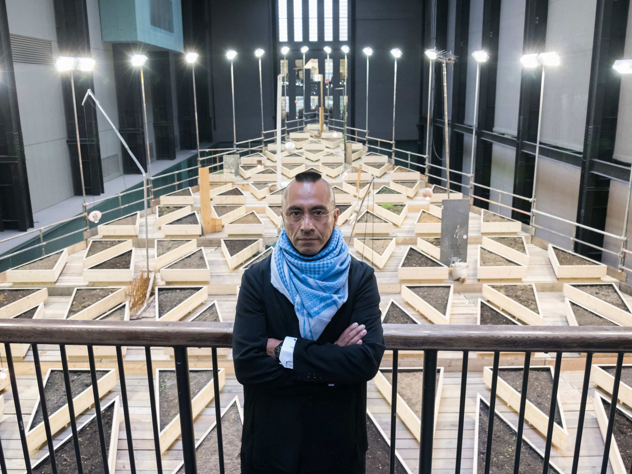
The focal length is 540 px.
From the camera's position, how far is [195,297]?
7.95 metres

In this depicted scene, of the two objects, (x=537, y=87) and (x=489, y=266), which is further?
(x=537, y=87)

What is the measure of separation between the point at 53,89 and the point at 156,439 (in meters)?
14.9

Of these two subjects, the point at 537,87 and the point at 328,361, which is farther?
the point at 537,87

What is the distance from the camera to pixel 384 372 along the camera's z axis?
6039mm

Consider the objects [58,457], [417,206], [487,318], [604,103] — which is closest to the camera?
[58,457]

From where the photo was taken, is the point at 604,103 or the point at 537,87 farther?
the point at 537,87

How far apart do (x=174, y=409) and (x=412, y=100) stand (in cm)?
2295

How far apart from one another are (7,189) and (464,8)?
1578 cm

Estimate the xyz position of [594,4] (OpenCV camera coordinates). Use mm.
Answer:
(5798, -4846, 11172)

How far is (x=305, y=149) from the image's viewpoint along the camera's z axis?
63.0 ft

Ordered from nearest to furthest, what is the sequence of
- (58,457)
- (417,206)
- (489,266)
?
(58,457) → (489,266) → (417,206)

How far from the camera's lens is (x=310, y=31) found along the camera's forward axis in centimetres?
2550

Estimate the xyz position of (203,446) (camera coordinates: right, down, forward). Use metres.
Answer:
(-1.02, 1.91, 4.88)

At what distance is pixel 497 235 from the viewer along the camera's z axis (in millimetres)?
11039

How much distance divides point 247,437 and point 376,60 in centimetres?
2607

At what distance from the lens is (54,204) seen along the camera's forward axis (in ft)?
47.1

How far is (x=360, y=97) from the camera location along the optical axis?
26.4 m

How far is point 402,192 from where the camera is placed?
14086 millimetres

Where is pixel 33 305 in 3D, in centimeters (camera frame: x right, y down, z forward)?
(-422, 102, 800)

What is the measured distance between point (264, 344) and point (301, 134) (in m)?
21.5

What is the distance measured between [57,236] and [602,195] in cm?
1174

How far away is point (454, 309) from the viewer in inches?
313
